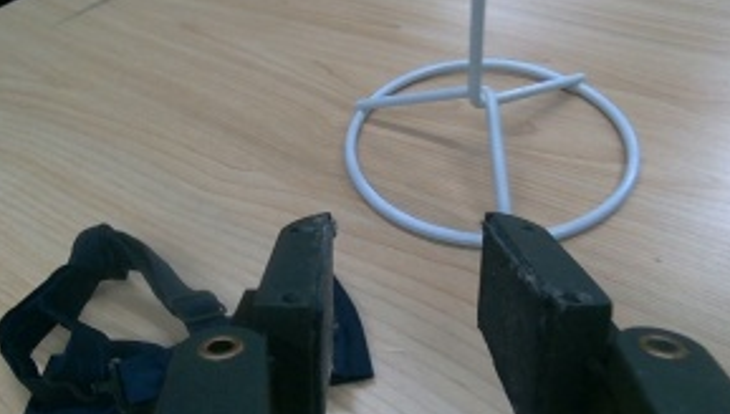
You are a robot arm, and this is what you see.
Length of the straight line joining the point at x=21, y=266 and the point at x=402, y=243? (Unit: millimetres)
=> 166 millimeters
Report the depth value at the point at x=615, y=198. (Unit: millimetres)
=> 229 millimeters
What's the depth of the point at x=402, y=243 in this frame? (Unit: millimetres)
=> 228 millimeters
Is the point at x=21, y=266 in excess of 100 millimeters from the lens?
=> yes
